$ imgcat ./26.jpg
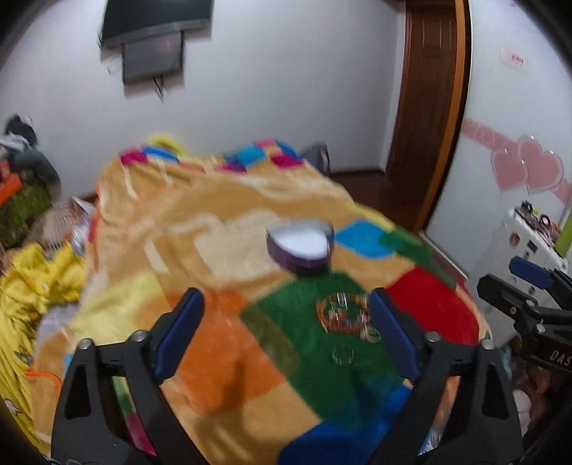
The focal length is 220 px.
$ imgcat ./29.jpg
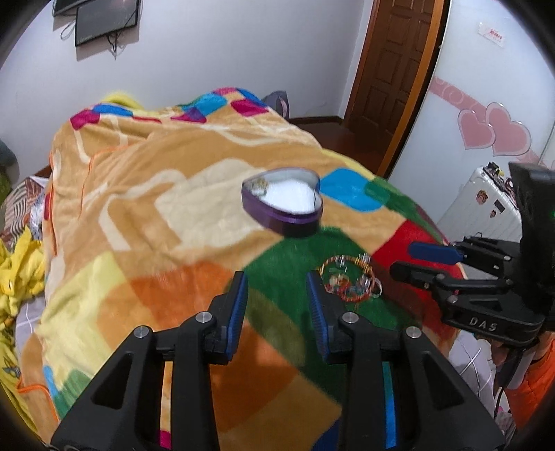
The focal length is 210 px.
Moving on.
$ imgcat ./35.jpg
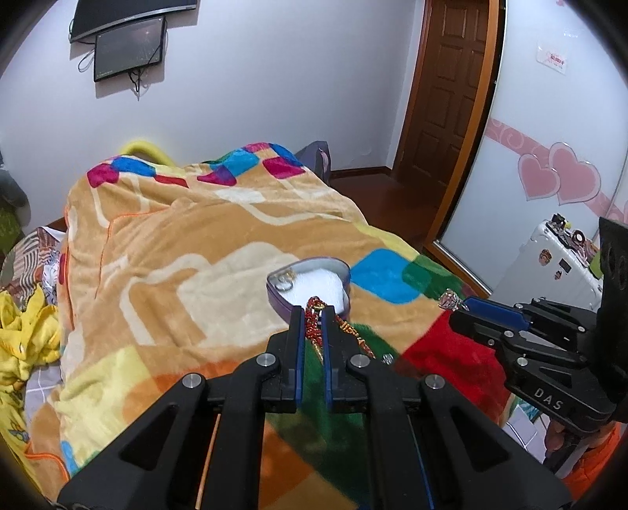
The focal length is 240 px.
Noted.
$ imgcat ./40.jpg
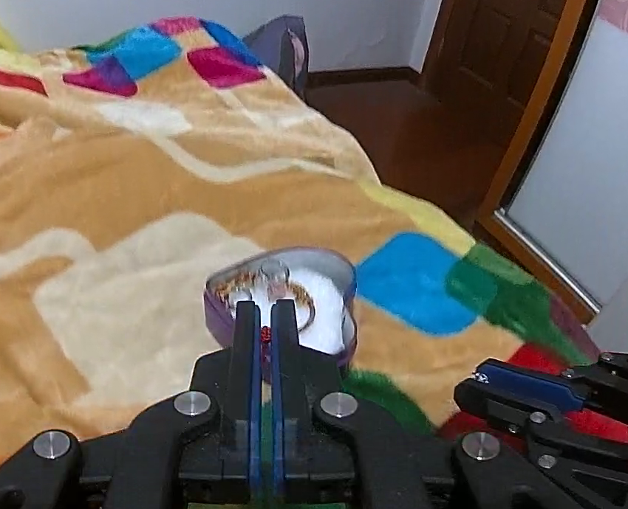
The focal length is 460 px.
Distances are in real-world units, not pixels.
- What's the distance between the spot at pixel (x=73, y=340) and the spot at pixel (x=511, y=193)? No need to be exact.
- about 127 cm
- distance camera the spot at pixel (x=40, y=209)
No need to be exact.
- about 30 cm
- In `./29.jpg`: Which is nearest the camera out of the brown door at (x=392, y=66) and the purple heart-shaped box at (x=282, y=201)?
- the purple heart-shaped box
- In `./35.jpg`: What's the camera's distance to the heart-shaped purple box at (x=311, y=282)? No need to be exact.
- about 28 cm
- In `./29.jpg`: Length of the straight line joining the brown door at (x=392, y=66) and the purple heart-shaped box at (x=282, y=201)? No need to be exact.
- about 191 cm
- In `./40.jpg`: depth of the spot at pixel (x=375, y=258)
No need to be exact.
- about 36 cm
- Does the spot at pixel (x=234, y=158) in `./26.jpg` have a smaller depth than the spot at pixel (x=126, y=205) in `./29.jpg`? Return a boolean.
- false
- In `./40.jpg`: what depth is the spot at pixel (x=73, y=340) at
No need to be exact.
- about 25 cm
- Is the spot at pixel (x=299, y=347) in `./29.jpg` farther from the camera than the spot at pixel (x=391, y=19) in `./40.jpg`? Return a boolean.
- false
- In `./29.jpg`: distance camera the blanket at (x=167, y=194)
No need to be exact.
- about 26 cm
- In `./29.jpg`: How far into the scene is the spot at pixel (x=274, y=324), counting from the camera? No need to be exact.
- about 16 cm
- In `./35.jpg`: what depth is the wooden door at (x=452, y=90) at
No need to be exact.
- about 128 cm
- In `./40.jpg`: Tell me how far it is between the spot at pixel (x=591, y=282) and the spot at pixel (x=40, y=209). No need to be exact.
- about 130 cm
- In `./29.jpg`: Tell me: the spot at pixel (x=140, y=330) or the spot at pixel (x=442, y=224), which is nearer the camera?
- the spot at pixel (x=140, y=330)
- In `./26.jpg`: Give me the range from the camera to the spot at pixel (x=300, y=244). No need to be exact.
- about 31 cm
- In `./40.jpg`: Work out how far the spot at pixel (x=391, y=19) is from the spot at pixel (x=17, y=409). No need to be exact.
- about 214 cm
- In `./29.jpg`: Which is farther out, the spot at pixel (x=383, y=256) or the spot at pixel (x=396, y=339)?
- the spot at pixel (x=383, y=256)
